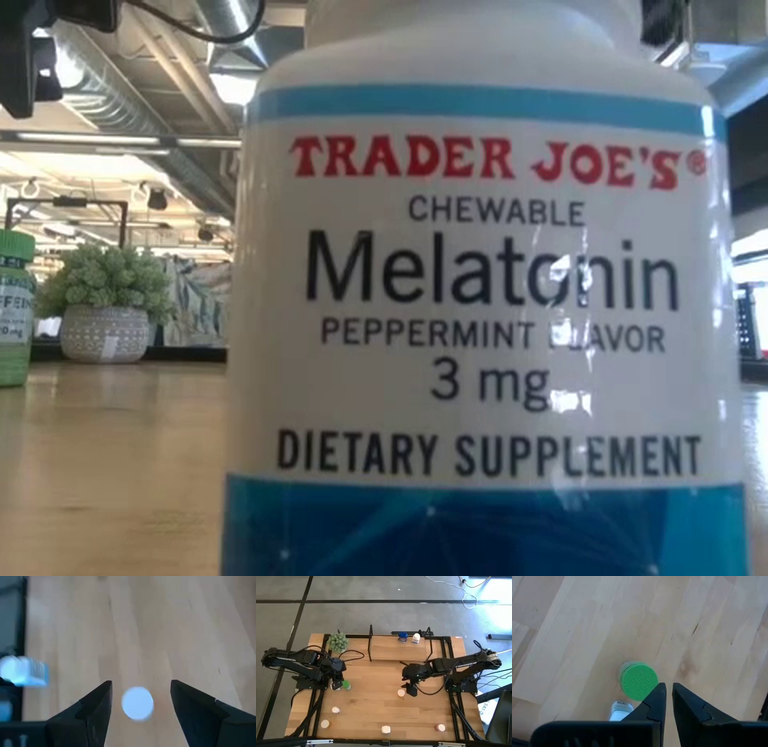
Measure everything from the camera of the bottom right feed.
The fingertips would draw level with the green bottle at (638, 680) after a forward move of 0.073 m.
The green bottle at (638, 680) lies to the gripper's left.
